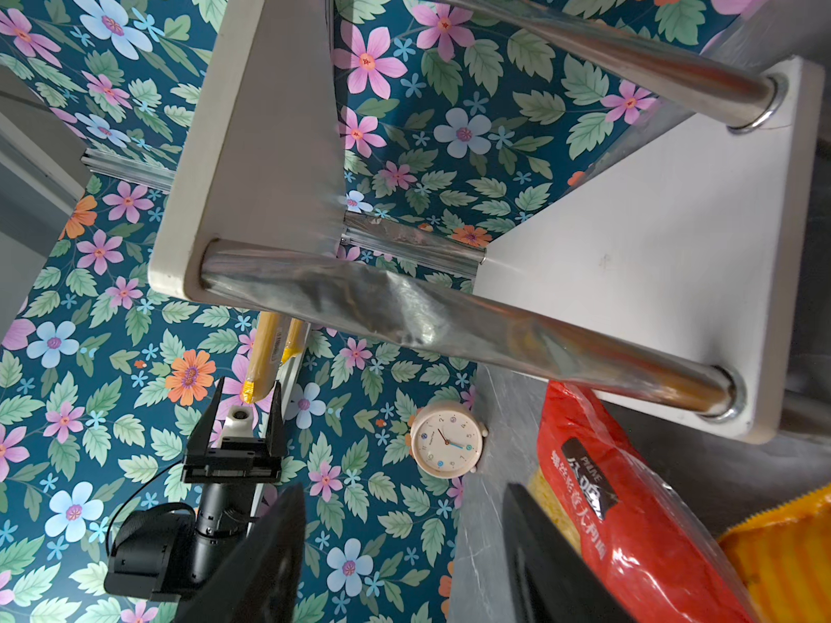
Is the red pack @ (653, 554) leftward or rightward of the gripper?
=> right
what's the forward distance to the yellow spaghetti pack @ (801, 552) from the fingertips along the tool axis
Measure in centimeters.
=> 2.9
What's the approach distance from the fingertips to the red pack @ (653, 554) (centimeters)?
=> 5.6
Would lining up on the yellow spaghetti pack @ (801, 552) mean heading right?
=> Yes.
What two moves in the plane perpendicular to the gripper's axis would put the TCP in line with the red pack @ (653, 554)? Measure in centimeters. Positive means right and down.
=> [14.8, 12.8]
